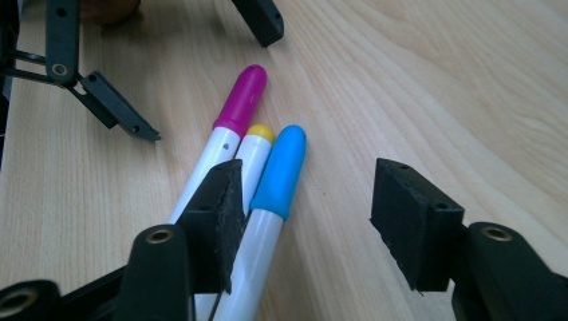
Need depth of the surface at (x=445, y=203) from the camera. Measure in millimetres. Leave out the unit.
69
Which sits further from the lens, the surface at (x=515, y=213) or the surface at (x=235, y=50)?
surface at (x=235, y=50)
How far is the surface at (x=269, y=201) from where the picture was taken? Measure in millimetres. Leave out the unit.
124
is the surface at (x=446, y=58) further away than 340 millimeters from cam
No.
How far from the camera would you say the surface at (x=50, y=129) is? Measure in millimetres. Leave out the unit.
163
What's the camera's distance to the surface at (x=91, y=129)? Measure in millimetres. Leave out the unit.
162
